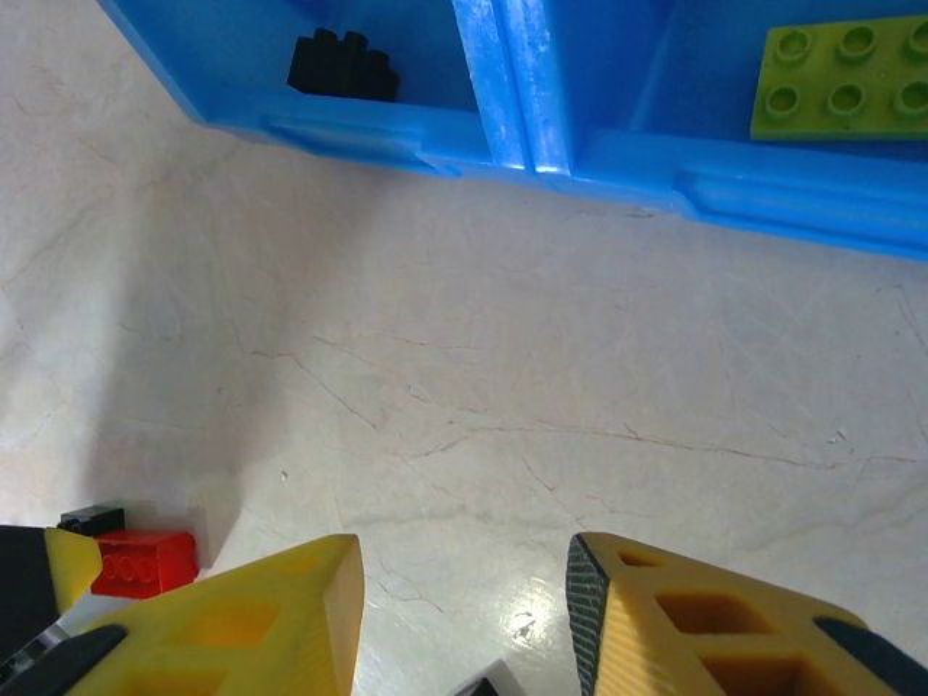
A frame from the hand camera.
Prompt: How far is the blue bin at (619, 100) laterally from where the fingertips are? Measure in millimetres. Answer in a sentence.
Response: Compared with the fingertips, the blue bin at (619, 100) sits off to the side by 48 mm to the right.

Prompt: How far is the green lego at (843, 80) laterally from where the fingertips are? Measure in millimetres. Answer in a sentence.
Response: Compared with the fingertips, the green lego at (843, 80) sits off to the side by 110 mm to the right.

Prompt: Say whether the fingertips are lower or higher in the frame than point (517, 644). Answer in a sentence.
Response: The fingertips are higher in the frame.

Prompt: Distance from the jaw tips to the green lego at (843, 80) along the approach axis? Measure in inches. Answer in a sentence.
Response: Only counting the approach direction, the green lego at (843, 80) is forward of the fingertip plane by 4.5 in.

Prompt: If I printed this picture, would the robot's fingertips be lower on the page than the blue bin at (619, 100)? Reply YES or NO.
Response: YES.

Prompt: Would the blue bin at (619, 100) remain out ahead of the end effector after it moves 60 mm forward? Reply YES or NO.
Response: YES

